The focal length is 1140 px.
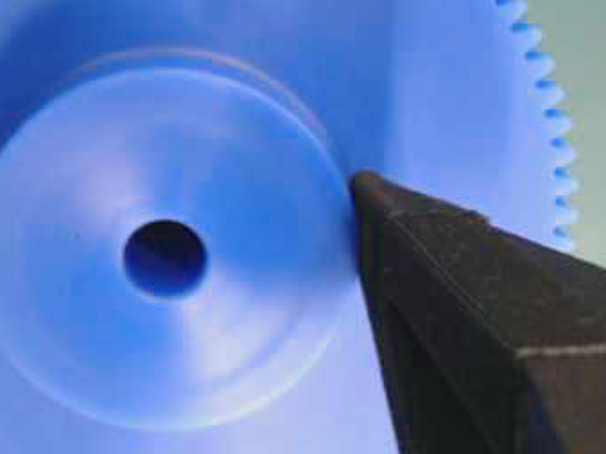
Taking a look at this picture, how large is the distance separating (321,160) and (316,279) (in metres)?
0.02

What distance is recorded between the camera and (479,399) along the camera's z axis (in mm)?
114

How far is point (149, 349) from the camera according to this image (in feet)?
0.54

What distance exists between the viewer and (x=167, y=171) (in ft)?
0.51

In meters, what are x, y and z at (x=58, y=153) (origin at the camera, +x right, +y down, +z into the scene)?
(-0.033, -0.010, 0.152)

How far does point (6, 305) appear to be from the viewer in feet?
0.52

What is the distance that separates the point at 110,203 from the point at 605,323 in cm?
7.3

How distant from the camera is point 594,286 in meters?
0.12

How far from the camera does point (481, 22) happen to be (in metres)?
0.17

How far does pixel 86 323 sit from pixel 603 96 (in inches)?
3.78

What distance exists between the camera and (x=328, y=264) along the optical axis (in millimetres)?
163

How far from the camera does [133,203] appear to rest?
0.512 feet

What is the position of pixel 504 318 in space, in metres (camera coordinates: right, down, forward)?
(0.019, 0.009, 0.112)

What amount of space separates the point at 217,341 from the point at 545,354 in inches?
2.74

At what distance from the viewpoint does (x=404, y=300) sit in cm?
14.1

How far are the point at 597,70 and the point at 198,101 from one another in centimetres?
7.8

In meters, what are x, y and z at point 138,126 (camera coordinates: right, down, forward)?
(-0.022, -0.013, 0.152)

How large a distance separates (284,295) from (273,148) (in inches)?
0.87
